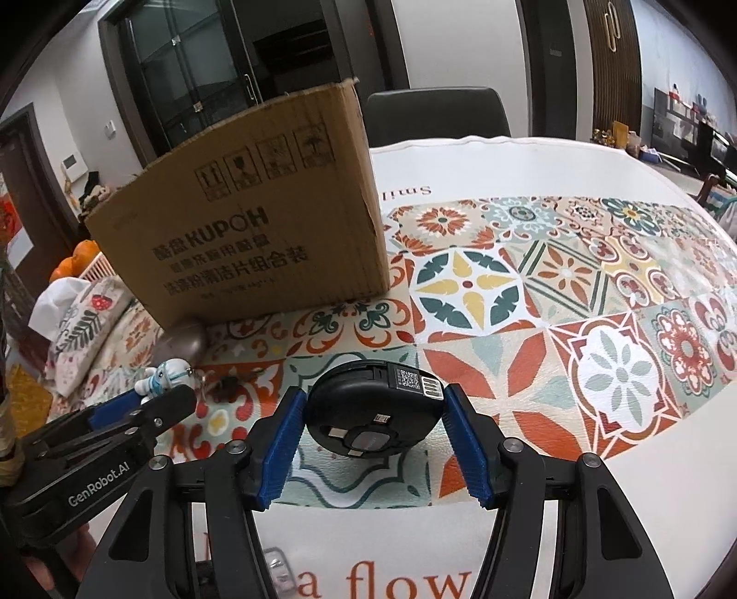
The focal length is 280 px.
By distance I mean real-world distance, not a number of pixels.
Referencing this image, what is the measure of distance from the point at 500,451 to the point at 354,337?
0.442ft

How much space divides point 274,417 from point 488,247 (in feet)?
0.717

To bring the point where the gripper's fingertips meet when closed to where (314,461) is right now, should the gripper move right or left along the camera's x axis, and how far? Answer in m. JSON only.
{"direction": "left", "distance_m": 0.034}

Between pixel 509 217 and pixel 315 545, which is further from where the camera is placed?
pixel 509 217

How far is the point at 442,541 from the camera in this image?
0.102m

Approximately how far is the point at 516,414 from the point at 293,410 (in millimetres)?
116

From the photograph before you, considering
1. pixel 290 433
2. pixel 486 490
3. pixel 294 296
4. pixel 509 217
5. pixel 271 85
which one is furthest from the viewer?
pixel 271 85

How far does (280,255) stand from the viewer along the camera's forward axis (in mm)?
177

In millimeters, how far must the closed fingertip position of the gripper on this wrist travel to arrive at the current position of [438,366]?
55

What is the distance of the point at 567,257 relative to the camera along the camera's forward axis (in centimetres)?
20.5

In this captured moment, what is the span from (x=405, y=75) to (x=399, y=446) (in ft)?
4.579

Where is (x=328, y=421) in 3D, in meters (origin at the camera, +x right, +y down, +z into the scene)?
(-0.018, 0.041, 0.107)

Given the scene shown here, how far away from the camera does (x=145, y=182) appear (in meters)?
0.120

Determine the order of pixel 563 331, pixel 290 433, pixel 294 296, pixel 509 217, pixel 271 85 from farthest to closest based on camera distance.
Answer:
pixel 271 85
pixel 509 217
pixel 294 296
pixel 563 331
pixel 290 433

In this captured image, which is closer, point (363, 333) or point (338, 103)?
point (338, 103)

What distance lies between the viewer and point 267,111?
106mm

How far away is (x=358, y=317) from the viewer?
0.680ft

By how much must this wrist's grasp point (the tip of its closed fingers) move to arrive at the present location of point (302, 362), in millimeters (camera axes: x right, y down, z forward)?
(-49, -6, 59)

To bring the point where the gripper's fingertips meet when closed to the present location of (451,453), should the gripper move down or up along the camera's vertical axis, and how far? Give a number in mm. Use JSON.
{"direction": "down", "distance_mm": 34}

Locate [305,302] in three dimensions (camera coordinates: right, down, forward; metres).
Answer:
(-0.052, -0.012, 0.214)

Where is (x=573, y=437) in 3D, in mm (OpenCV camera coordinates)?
(111, 66, 117)

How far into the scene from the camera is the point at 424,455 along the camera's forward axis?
0.439 ft

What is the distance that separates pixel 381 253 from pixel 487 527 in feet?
0.570

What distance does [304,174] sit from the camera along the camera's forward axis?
0.136 meters

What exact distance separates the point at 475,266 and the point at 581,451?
0.526 ft

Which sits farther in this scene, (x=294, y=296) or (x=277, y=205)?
(x=294, y=296)

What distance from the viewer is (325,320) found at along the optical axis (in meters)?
0.209
